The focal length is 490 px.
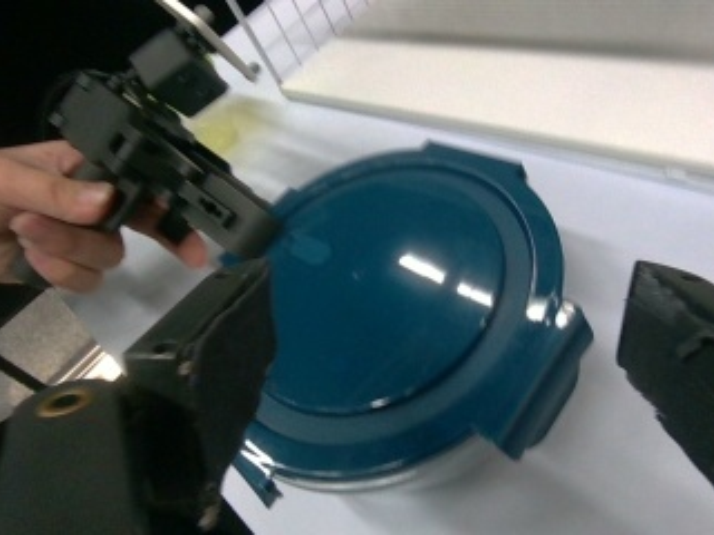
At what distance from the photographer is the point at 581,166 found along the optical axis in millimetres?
264

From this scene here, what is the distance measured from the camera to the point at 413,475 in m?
0.142

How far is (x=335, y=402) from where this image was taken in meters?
0.158

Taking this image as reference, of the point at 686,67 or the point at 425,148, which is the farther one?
the point at 686,67

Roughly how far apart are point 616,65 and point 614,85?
2.0 cm

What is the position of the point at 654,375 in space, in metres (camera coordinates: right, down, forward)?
(0.054, 0.020, 0.083)

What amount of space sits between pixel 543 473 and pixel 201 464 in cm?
15.4

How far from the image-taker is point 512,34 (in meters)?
0.348

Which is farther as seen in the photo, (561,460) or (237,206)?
(237,206)

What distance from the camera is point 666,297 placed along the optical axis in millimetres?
80

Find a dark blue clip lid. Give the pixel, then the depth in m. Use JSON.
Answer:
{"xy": [407, 302], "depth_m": 0.171}

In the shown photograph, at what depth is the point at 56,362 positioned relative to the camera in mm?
1298

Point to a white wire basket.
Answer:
(596, 90)

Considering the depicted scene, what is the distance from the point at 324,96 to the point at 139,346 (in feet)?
1.201

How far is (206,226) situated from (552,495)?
0.187 m

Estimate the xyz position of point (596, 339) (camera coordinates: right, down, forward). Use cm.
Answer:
(10.4, 3.2, 20.2)

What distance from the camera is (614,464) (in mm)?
172

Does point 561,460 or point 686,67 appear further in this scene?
point 686,67

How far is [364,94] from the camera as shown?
0.379 m
